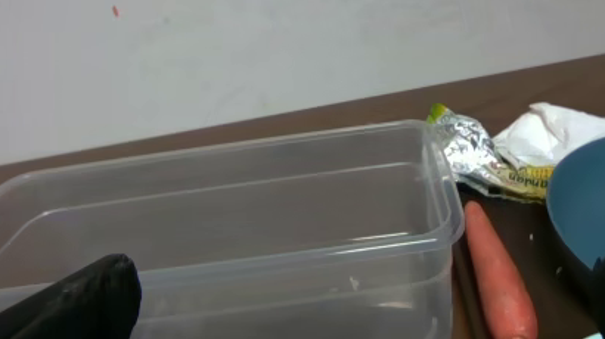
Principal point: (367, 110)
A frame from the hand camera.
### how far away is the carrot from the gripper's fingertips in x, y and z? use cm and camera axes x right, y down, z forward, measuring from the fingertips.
(8.1, 7.5, 18.6)

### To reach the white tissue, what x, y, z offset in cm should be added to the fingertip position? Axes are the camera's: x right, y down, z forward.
(16.9, -1.5, 33.9)

